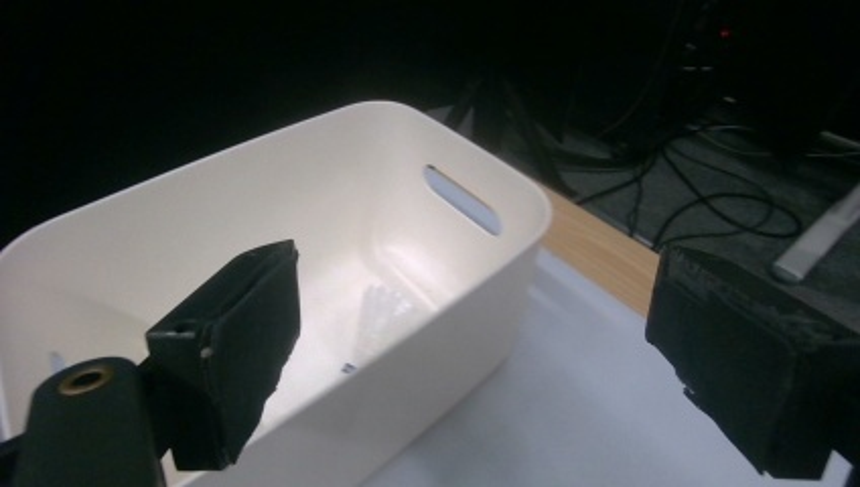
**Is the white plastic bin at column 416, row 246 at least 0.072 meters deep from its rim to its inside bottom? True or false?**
true

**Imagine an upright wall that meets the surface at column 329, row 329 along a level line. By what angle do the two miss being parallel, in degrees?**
89 degrees

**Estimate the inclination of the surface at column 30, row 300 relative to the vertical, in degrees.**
2 degrees

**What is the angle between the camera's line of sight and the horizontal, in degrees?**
44 degrees

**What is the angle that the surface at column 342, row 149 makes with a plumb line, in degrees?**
3 degrees

